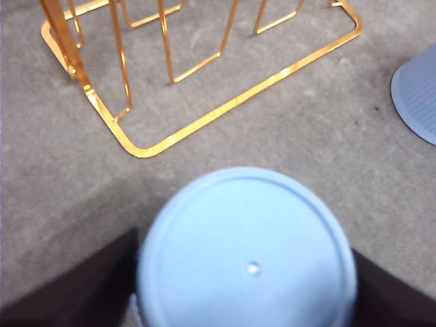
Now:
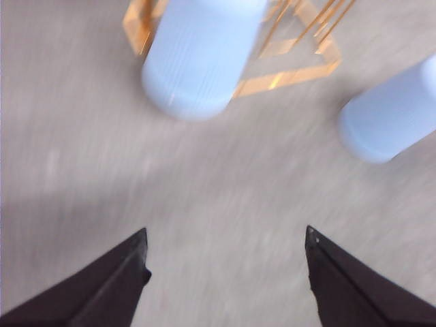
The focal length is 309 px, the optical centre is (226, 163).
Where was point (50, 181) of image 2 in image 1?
out of view
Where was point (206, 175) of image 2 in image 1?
hidden
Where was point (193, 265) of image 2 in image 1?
out of view
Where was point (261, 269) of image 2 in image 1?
out of view
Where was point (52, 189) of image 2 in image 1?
out of view
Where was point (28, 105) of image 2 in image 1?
out of view
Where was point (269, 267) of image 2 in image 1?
out of view
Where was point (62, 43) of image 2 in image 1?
out of view
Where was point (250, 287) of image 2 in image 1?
out of view
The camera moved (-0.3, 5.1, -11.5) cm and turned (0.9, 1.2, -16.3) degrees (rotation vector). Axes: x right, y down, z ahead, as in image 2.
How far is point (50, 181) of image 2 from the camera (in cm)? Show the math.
Match in image 1: out of view, so can't triangulate
Estimated depth ≈ 25.7 cm
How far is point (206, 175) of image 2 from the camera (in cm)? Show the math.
Match in image 1: hidden, so can't triangulate
Estimated depth ≈ 29.6 cm
